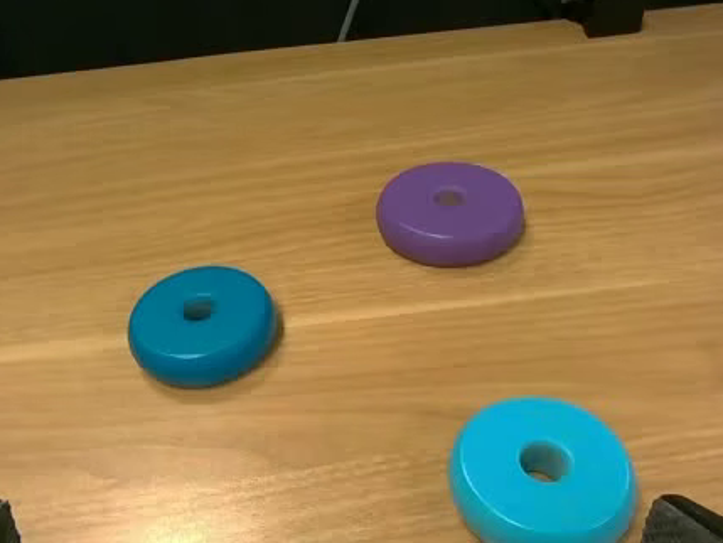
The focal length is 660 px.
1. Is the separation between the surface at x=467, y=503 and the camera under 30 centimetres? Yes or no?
Yes.
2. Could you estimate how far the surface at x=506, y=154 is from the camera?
About 42.4 centimetres.
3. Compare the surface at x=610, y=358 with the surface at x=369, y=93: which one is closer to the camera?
The surface at x=610, y=358.
